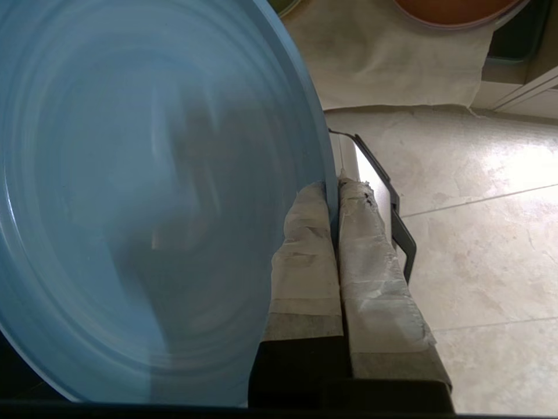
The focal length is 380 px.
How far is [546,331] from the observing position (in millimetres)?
919

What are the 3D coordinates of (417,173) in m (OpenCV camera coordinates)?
(0.367, -0.094, 0.970)

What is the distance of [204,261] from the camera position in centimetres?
18.4

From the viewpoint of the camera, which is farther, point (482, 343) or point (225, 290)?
point (482, 343)

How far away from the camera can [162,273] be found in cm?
19.1

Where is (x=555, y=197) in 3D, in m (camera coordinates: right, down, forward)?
(0.671, -0.029, 0.863)

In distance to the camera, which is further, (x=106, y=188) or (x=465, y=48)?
(x=465, y=48)

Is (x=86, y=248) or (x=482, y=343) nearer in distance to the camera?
(x=86, y=248)

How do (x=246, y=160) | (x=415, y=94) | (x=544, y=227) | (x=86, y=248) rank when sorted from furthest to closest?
1. (x=544, y=227)
2. (x=415, y=94)
3. (x=86, y=248)
4. (x=246, y=160)

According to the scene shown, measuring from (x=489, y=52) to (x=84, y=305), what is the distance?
51.9 cm

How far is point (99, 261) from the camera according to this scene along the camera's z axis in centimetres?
19.7

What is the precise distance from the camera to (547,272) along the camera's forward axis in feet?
2.943

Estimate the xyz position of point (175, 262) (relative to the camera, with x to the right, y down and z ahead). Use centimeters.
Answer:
(-5.1, 2.6, 18.9)

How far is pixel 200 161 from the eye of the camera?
174 millimetres

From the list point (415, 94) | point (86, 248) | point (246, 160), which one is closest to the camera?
point (246, 160)

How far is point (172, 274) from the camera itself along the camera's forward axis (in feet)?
0.624

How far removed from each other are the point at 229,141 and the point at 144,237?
0.069 metres

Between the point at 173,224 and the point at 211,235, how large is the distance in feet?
0.068

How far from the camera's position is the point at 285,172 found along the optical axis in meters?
0.153

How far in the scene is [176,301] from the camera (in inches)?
7.46

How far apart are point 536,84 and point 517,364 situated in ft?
2.640

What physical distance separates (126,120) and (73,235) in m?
0.067

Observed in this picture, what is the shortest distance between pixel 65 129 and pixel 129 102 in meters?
0.037
